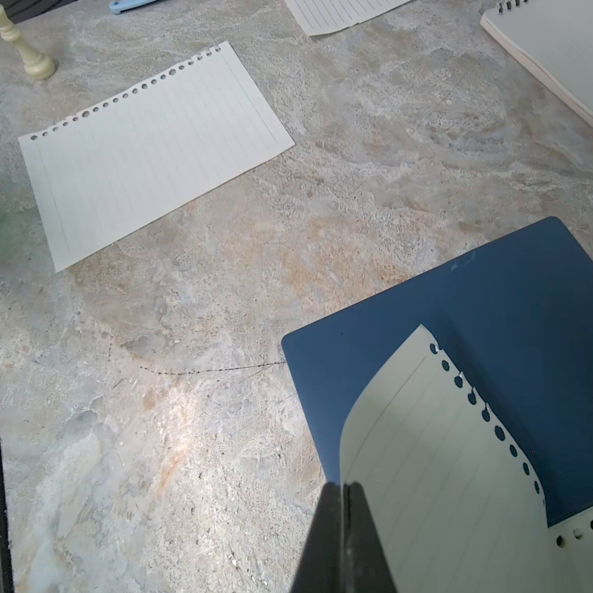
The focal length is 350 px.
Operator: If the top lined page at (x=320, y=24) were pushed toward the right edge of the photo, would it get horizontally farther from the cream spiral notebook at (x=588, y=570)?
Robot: no
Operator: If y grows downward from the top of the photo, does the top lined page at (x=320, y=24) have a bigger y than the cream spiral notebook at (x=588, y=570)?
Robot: no
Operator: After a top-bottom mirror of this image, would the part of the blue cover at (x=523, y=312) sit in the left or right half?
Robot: right
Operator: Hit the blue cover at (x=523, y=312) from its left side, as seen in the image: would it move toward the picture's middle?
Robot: no
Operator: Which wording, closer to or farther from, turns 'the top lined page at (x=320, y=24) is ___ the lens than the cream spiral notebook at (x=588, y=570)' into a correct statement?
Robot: farther from
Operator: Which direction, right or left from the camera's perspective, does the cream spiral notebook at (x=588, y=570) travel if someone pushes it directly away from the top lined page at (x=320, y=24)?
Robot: right
